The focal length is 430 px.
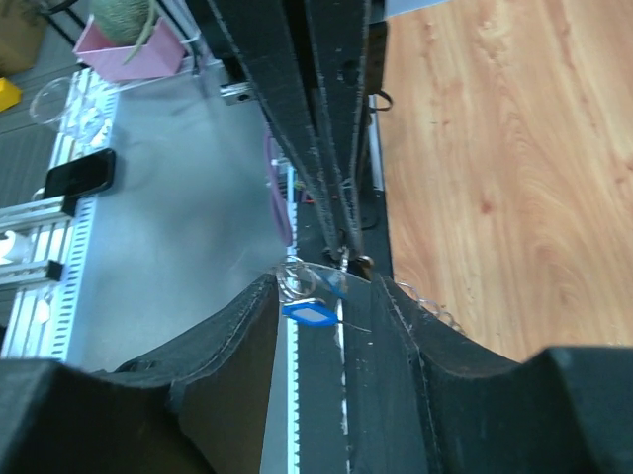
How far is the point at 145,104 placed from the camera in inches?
29.54

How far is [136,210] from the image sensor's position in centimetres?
66.2

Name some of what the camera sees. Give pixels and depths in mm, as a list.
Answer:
- phone (78, 173): 722 mm

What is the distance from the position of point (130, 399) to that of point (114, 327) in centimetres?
61.8

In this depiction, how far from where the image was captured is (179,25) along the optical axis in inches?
27.27

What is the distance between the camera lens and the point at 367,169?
556mm

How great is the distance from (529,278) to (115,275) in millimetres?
555

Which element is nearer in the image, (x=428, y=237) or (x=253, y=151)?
(x=428, y=237)

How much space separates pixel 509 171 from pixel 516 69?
151mm

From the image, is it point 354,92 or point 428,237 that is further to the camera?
point 428,237

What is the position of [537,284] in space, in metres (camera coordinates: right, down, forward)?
(0.234, 0.051, 0.441)

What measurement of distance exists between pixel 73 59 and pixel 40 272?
88.61 inches

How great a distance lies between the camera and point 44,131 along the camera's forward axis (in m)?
2.232

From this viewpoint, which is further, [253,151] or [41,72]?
[41,72]

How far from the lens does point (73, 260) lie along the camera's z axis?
2.190 feet

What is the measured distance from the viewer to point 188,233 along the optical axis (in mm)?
613

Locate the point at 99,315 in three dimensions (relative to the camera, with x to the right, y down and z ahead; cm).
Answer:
(-31.0, 11.2, 61.1)

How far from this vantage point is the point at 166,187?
66.1 centimetres
